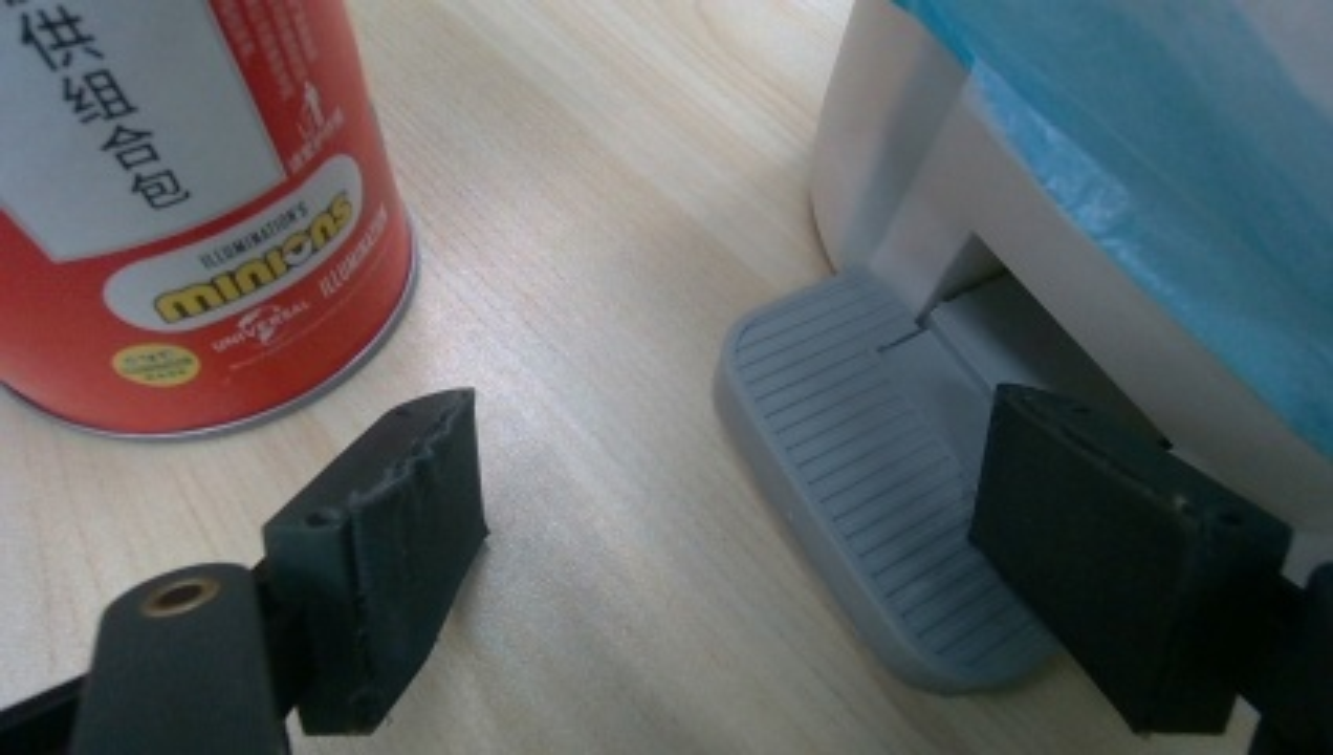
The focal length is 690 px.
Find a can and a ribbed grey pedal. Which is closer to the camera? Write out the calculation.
Can: pixel (209, 256), depth ≈ 8.4 cm
Ribbed grey pedal: pixel (853, 407), depth ≈ 11.6 cm
Depths: 8.4 < 11.6
Answer: can
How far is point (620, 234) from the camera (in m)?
0.142
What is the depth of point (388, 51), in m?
0.162
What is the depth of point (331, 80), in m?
0.085
